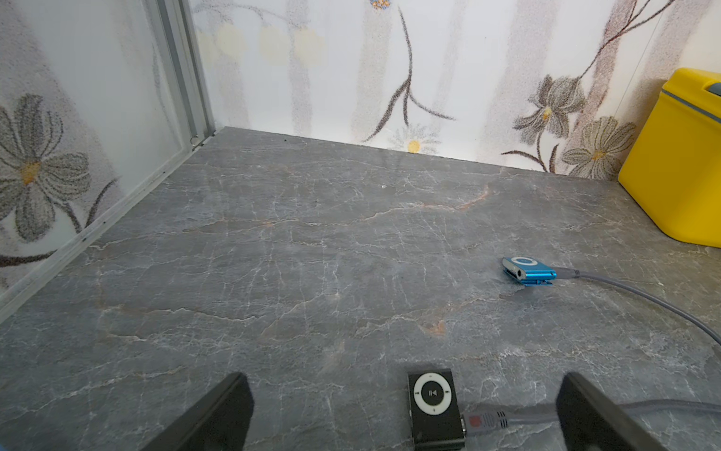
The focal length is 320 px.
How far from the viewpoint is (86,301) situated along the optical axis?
0.246 m

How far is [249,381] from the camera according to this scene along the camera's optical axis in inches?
8.14

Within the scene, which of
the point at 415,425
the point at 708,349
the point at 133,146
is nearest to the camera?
the point at 415,425

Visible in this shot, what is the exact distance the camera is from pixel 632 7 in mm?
341

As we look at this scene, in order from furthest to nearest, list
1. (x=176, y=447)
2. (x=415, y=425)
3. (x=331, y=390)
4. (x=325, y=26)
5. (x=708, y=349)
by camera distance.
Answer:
(x=325, y=26)
(x=708, y=349)
(x=331, y=390)
(x=415, y=425)
(x=176, y=447)

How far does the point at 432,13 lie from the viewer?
373 mm

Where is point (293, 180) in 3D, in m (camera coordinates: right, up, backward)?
(-0.074, 0.050, -0.374)

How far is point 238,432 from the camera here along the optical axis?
106 mm

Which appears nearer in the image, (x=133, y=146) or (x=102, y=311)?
(x=102, y=311)

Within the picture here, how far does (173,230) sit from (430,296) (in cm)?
23.2

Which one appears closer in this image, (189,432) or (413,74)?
(189,432)

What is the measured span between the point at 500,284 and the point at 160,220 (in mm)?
312

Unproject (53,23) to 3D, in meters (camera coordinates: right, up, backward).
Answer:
(-0.280, 0.176, -0.323)

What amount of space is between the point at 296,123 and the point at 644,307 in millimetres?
456

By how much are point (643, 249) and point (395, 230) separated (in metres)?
0.276

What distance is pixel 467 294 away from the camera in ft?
0.856

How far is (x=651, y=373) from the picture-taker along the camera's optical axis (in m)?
0.212

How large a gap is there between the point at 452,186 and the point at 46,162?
1.355 feet

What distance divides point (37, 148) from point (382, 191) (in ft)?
1.069

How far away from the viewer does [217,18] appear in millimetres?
403

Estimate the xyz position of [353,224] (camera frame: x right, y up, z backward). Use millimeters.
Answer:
(-5, 2, -322)

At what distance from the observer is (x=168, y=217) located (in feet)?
1.041

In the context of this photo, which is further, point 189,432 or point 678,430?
point 678,430
